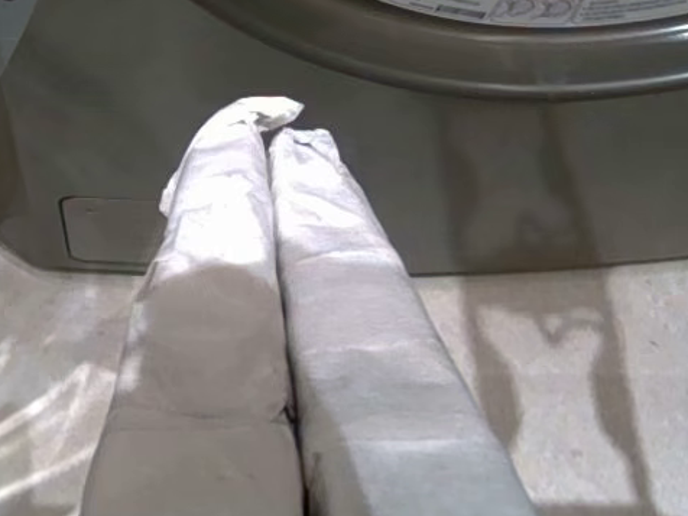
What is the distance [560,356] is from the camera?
809 millimetres

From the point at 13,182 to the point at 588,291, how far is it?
1.594 ft

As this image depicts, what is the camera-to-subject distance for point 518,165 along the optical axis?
2.073 feet

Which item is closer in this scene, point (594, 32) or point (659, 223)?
point (594, 32)

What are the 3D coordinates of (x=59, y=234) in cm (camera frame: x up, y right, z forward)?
(1.7, -21.0, 67.1)

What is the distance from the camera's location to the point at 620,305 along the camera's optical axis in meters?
0.84

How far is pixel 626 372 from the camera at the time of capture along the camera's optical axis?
0.81m

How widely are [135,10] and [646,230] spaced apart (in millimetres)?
476

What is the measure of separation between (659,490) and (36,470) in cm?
47.4

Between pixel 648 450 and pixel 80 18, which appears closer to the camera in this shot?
pixel 80 18

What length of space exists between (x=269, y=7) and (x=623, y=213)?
1.199 ft

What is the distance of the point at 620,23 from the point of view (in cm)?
54.7

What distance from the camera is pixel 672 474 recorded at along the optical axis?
788 mm

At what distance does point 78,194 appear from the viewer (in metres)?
0.61

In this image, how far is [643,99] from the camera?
1.873 feet

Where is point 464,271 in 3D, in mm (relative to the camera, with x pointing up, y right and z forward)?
(-9, 93, 799)

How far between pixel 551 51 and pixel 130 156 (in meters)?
0.25

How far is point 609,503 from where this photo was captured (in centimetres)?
76.8

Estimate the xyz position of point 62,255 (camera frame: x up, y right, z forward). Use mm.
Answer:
(2, -218, 706)

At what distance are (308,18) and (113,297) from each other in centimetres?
35.0

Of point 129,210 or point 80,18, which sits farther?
point 129,210
